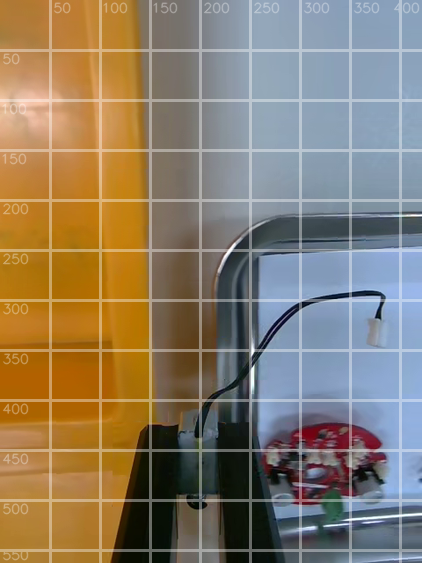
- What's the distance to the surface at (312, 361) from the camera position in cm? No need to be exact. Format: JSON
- {"result_cm": 23}
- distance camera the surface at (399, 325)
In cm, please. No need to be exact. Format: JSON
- {"result_cm": 22}
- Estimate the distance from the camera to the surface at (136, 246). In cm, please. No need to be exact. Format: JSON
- {"result_cm": 13}
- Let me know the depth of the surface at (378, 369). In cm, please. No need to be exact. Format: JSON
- {"result_cm": 23}
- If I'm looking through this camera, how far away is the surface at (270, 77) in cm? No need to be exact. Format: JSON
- {"result_cm": 18}
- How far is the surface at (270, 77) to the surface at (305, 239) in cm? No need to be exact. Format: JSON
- {"result_cm": 9}
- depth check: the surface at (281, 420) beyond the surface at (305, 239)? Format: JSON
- {"result": true}
